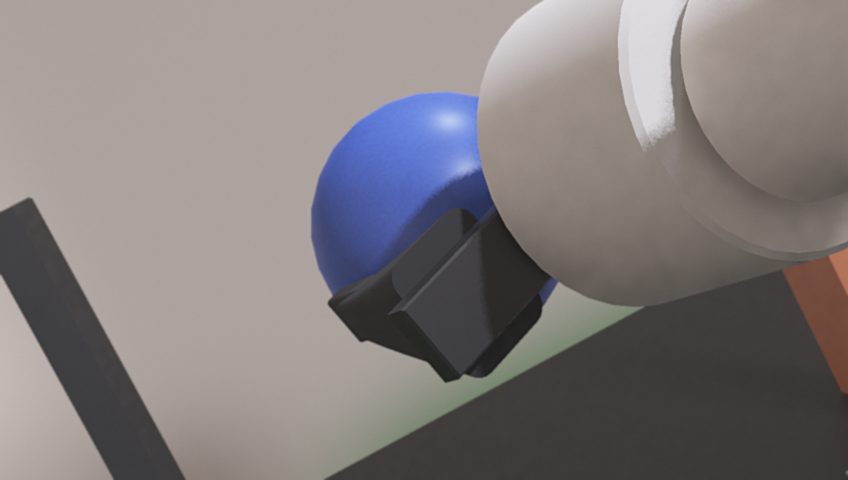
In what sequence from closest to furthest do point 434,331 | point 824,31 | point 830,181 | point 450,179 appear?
1. point 824,31
2. point 830,181
3. point 434,331
4. point 450,179

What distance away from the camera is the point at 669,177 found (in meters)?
0.272

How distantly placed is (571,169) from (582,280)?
0.091 ft

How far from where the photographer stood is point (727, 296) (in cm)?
463.5

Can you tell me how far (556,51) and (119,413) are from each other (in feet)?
6.474

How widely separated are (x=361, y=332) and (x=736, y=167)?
108 millimetres

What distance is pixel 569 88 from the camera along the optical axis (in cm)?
28.5

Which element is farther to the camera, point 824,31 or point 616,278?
point 616,278

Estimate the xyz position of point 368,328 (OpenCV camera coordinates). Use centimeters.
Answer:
(-1.1, 1.7, 34.6)

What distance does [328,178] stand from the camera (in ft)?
1.221

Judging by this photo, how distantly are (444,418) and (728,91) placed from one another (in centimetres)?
465.5

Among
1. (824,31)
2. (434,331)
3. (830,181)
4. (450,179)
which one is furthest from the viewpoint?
(450,179)

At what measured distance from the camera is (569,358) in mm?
4841

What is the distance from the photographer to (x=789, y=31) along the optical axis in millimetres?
251

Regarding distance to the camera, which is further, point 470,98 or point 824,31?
point 470,98

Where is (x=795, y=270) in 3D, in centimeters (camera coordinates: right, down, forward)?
(70.2, 5.8, 334.2)

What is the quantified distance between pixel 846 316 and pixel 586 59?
9.815 feet

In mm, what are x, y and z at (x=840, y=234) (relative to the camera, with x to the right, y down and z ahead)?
(67, -1, 286)

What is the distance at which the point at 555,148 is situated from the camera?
0.952ft

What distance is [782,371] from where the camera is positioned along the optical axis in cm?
378.4

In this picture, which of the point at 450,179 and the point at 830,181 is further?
the point at 450,179

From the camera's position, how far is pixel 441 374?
0.305m

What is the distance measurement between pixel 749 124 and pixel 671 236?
2.6 centimetres
